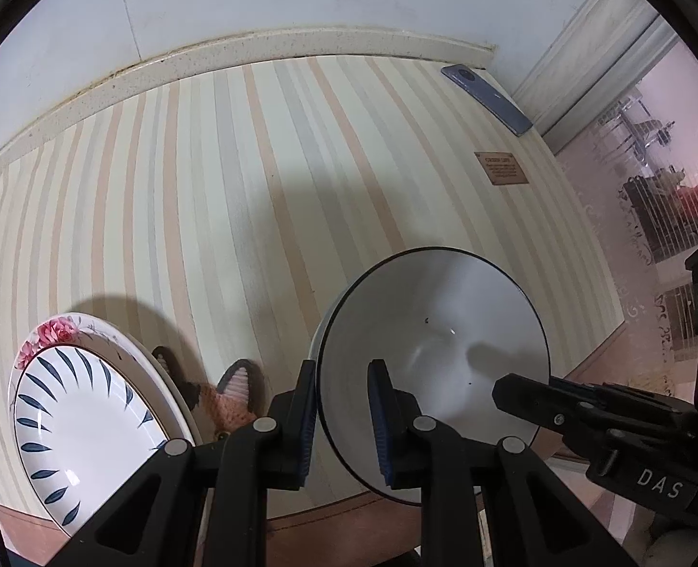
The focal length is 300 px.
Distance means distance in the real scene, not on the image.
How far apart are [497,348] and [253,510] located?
0.458 feet

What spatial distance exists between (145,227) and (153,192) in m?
0.037

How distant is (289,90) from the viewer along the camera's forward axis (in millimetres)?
274

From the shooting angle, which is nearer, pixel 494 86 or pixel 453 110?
pixel 453 110

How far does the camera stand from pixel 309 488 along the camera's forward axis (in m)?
0.172

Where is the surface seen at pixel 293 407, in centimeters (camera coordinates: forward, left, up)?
(8.4, 1.7, -3.8)

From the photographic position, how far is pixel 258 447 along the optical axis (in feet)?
0.212

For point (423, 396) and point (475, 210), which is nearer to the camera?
point (423, 396)

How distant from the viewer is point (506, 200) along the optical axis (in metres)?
0.287

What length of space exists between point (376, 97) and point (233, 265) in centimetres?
25.3

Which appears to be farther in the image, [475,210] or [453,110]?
[453,110]

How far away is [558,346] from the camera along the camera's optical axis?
0.249m

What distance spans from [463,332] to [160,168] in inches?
11.24

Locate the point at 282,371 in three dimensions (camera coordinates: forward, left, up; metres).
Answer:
(0.195, 0.047, -0.061)

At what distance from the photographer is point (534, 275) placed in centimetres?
26.6

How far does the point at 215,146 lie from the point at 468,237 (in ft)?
0.836

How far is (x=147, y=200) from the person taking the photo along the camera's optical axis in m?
0.210

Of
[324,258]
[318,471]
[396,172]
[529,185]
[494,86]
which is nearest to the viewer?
[318,471]

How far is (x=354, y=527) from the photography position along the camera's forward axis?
16.7 centimetres

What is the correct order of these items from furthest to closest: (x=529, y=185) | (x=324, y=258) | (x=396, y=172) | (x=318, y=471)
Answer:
1. (x=529, y=185)
2. (x=396, y=172)
3. (x=324, y=258)
4. (x=318, y=471)

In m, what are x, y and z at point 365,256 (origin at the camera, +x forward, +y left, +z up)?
(0.233, -0.013, 0.021)

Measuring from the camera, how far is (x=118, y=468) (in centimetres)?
12.8

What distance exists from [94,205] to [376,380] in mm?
295
